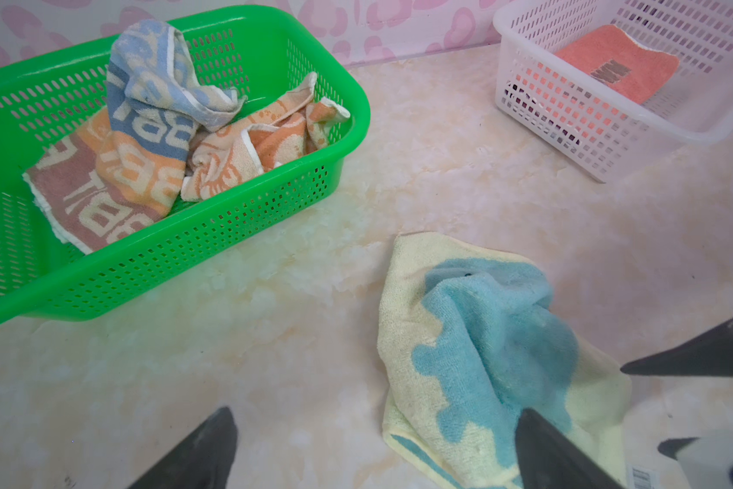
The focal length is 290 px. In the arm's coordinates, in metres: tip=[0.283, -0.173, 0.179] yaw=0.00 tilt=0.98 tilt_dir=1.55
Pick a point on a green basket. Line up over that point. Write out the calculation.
Green basket: pixel (254, 51)
Spot straight below the gripper: (362, 431)
Gap right in the picture: about -0.144 m
Gap up in the picture: about 0.402 m
Picture right, in the arm's axes = (cos(yaw), sin(yaw)) = (cos(0.00), sin(0.00)) = (1.000, 0.000)
Picture up, in the arm's axes = (-sin(yaw), cos(yaw)) = (0.000, 1.000)
Move = gap right * picture right + gap up * picture up = -0.144 * (1.000, 0.000) + 0.402 * (0.000, 1.000) = (-0.144, 0.402) m
Goal = tip + move = (0.283, -0.173) + (-0.144, 0.402) = (0.139, 0.229) m
Length of the move = sqrt((-0.144)^2 + 0.402^2) = 0.427 m
Already lined up (within 0.02 m)? 0.427 >= 0.02, so no
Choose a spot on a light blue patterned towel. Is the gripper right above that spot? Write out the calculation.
Light blue patterned towel: pixel (471, 370)
Spot straight below the gripper: (362, 431)
Gap right in the picture: about 0.075 m
Gap up in the picture: about 0.034 m
Picture right, in the arm's axes = (cos(yaw), sin(yaw)) = (cos(0.00), sin(0.00)) = (1.000, 0.000)
Picture up, in the arm's axes = (-sin(yaw), cos(yaw)) = (0.000, 1.000)
Move = gap right * picture right + gap up * picture up = 0.075 * (1.000, 0.000) + 0.034 * (0.000, 1.000) = (0.075, 0.034) m
Goal = tip + move = (0.283, -0.173) + (0.075, 0.034) = (0.358, -0.139) m
Length of the move = sqrt(0.075^2 + 0.034^2) = 0.082 m
Lined up (within 0.02 m)? 0.082 >= 0.02, so no
